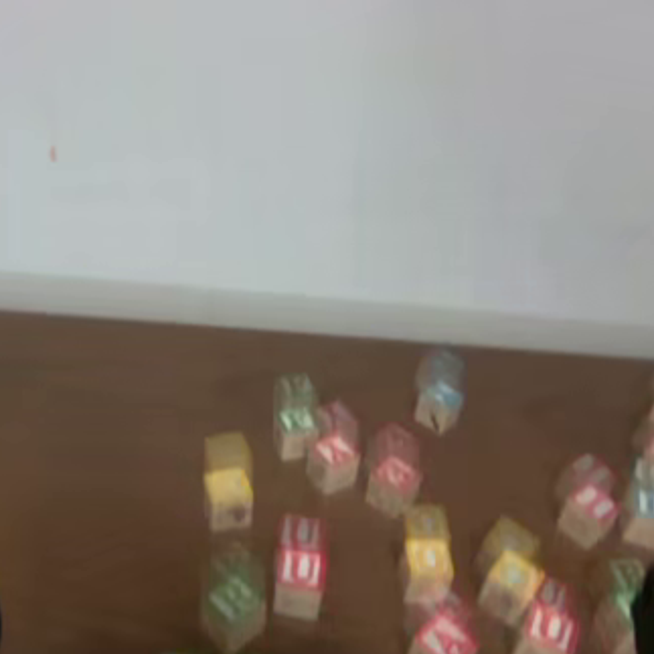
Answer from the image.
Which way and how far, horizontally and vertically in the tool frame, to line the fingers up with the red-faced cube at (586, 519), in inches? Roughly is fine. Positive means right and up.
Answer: +8, -10
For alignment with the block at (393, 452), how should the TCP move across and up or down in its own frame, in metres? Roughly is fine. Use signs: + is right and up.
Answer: +0.06, -0.21
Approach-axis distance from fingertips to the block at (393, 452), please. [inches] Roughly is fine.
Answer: 14
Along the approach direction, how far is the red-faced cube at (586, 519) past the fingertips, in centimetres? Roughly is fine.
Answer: 32
